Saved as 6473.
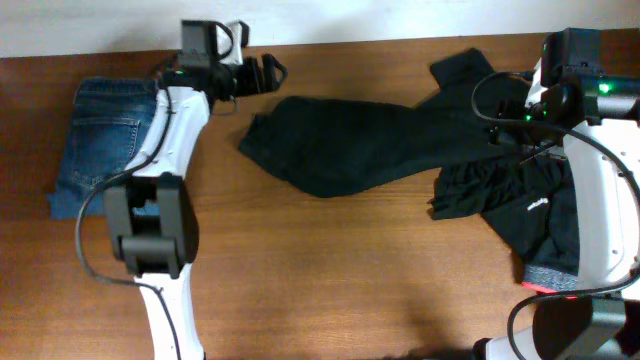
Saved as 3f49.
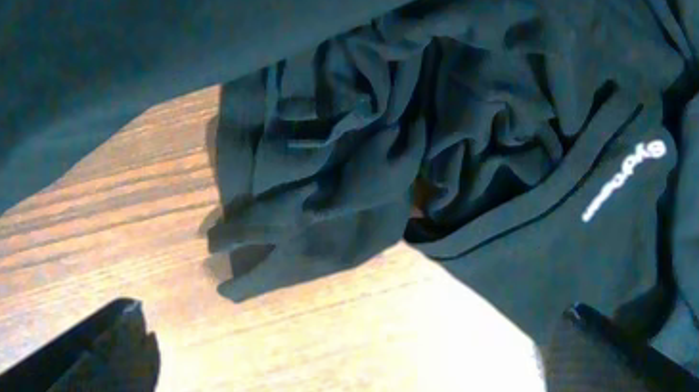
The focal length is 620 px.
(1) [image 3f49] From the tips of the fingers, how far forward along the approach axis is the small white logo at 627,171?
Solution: 17.5 cm
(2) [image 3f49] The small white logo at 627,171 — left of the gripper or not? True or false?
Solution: false
